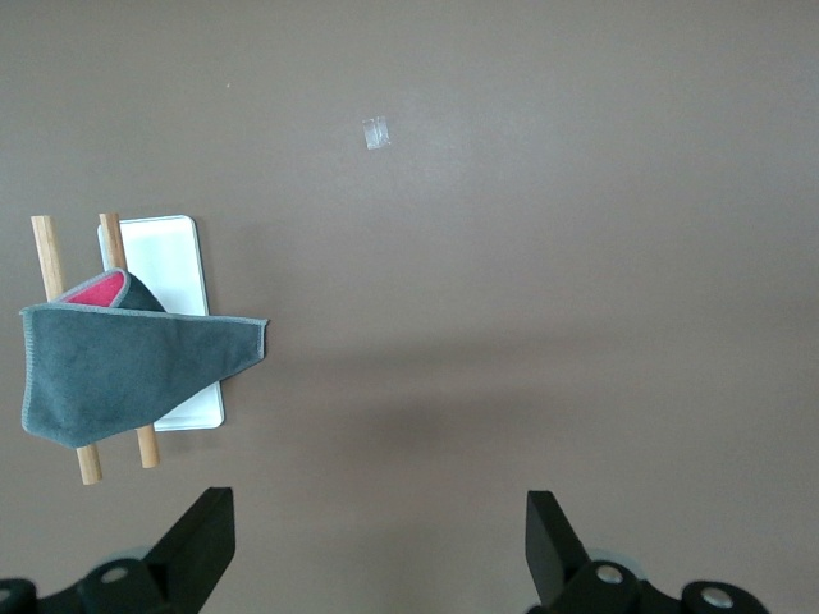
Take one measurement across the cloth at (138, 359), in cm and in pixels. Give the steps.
Real span ≈ 14.1 cm
Endpoints: (101, 275), (163, 414)
Span in the image = √((163 - 101)² + (414 - 275)²) = 152 px
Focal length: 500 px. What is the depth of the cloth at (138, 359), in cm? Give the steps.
Depth = focal length × real span / span in the image = 500 × 14.1 / 152 = 46.4 cm
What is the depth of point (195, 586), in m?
0.124
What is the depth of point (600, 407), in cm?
55.7
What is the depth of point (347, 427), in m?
0.573
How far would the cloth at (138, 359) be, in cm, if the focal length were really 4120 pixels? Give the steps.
Depth = focal length × real span / span in the image = 4120 × 14.1 / 152 = 382.2 cm
